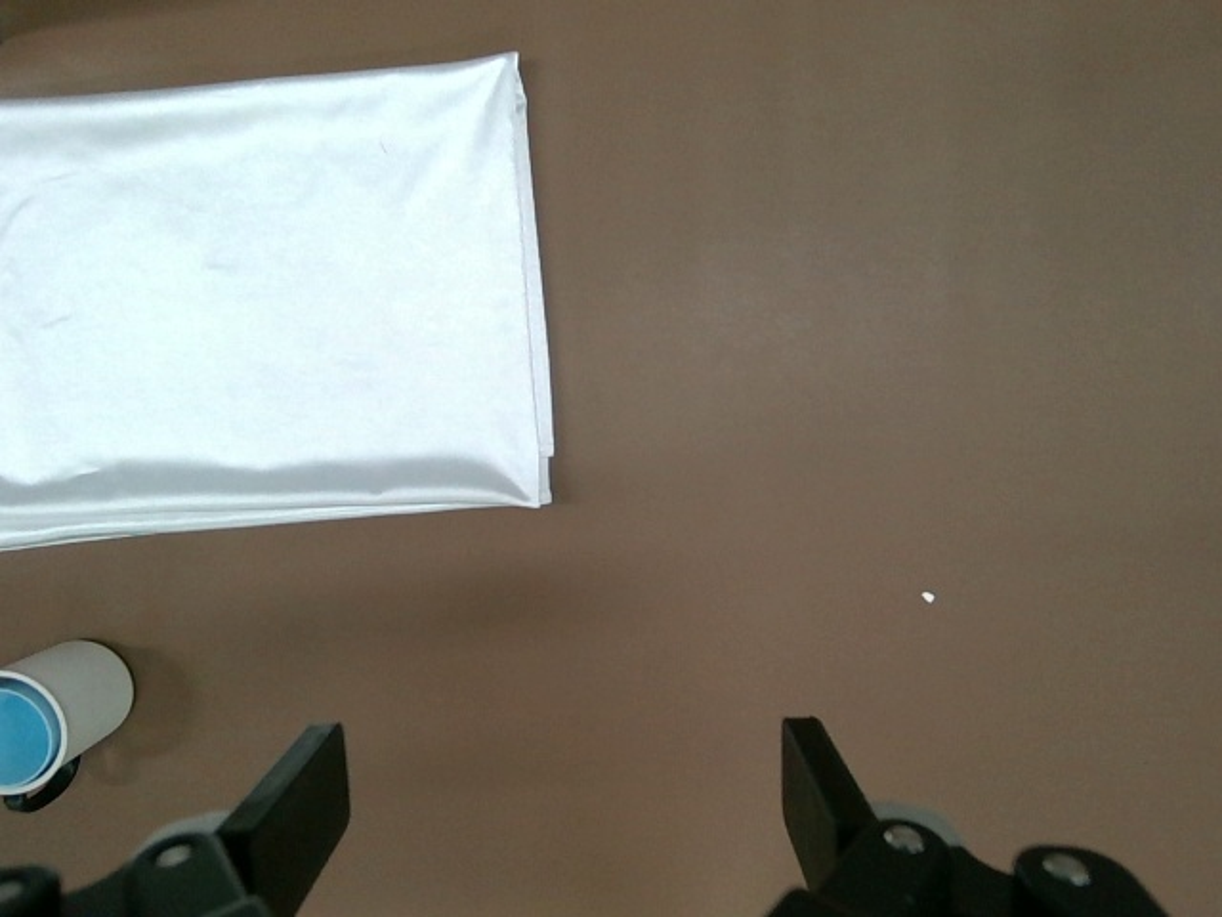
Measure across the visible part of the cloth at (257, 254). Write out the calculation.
Actual size ≈ 35.2 cm
Edges: (244, 83), (279, 523)
Size in the image = √((279 - 244)² + (523 - 83)²) = 441 px
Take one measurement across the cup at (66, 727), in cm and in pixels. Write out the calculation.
Actual size ≈ 11.8 cm
Edges: (66, 642), (66, 788)
Size in the image = 788 - 642 = 146 px
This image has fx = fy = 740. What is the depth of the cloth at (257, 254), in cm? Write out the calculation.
Distance from the camera = focal length · actual size / size in the image = 740 · 35.2 / 441 = 59.1 cm
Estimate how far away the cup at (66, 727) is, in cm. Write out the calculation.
Distance from the camera = focal length · actual size / size in the image = 740 · 11.8 / 146 = 59.8 cm
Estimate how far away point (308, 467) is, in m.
0.60
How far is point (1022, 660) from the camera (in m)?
0.61
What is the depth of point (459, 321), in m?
0.59
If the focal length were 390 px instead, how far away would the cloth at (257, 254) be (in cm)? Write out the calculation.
Distance from the camera = focal length · actual size / size in the image = 390 · 35.2 / 441 = 31.1 cm
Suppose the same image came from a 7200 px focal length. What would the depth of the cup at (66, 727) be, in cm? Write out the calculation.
Distance from the camera = focal length · actual size / size in the image = 7200 · 11.8 / 146 = 581.9 cm
